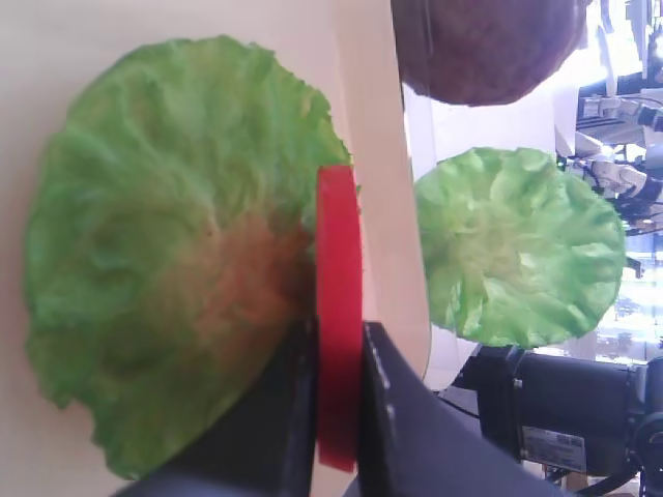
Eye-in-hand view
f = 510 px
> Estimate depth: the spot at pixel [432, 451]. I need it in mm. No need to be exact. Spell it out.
sixty-eight millimetres
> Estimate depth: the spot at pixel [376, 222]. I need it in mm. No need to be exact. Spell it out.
two hundred forty-four millimetres
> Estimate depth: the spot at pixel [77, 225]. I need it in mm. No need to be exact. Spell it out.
one hundred seven millimetres
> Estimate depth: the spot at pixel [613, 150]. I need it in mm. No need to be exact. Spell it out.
one thousand five hundred forty-five millimetres
